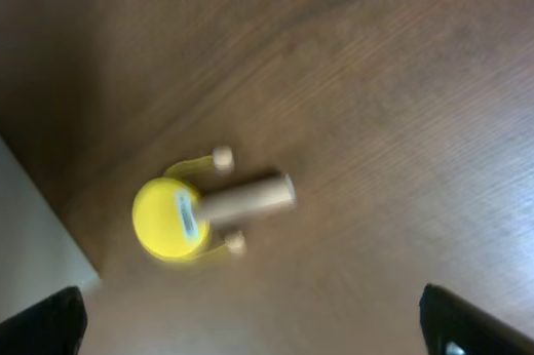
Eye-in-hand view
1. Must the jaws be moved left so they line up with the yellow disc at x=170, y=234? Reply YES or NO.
YES
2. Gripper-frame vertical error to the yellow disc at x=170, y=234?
down 0.043 m
